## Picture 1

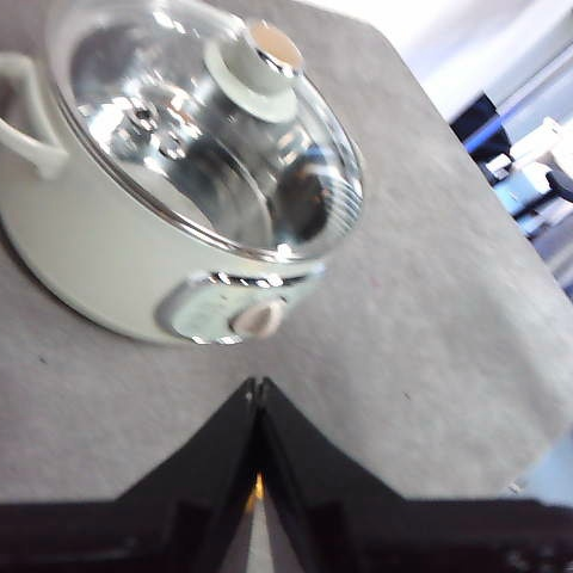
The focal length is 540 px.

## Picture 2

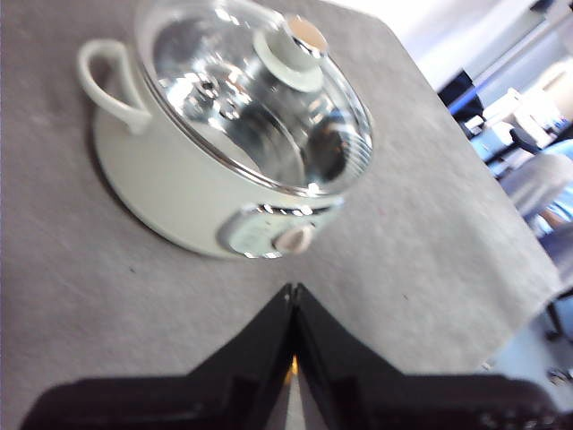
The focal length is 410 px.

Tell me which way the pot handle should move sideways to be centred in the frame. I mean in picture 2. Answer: right
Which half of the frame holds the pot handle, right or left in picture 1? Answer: left
